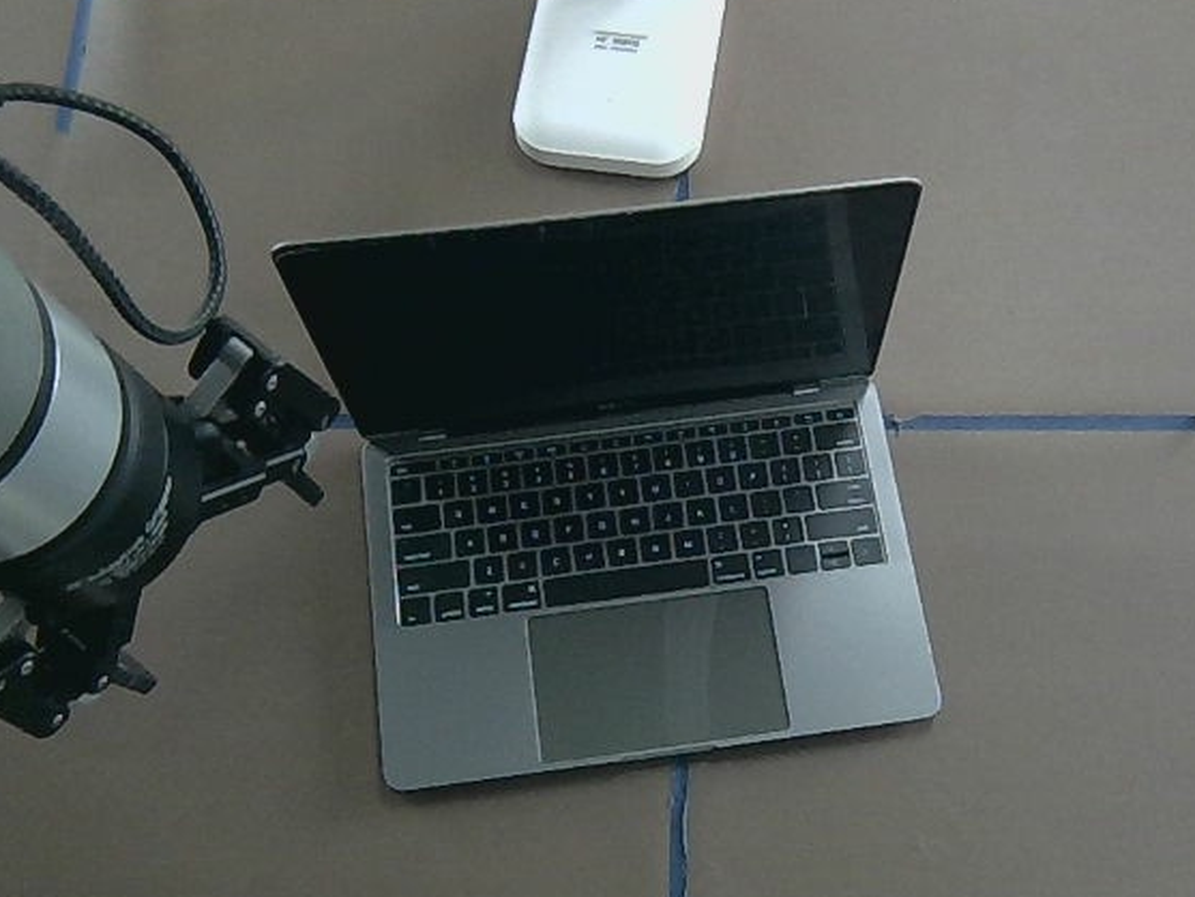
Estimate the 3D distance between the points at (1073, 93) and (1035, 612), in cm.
36.6
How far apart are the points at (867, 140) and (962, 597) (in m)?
0.321
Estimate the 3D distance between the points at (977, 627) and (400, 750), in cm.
33.0
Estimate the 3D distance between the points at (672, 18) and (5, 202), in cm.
43.9
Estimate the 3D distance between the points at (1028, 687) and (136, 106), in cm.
67.1
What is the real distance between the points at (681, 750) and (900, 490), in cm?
20.2
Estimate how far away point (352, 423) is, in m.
0.890
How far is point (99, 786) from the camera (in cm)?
81.8
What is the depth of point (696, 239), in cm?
92.7
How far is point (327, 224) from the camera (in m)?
0.942
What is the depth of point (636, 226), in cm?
93.3
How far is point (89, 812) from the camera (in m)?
0.813
